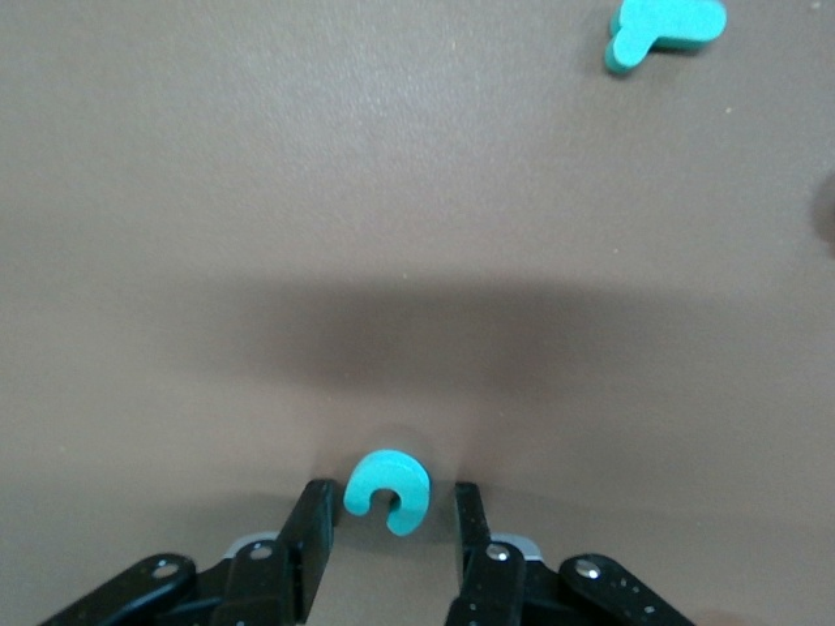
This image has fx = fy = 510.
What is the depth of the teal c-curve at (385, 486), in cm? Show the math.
Real size ≈ 2.5 cm
Opposite edges: (352, 471), (429, 507)
Size in pixels = √((429 − 352)² + (507 − 471)²) = 85 px
Distance from the camera = focal length × real size ÷ size in pixels = 510 × 2.5 ÷ 85 = 15.0 cm
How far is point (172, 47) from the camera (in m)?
0.129
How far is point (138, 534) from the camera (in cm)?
16.0
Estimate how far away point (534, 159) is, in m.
0.134
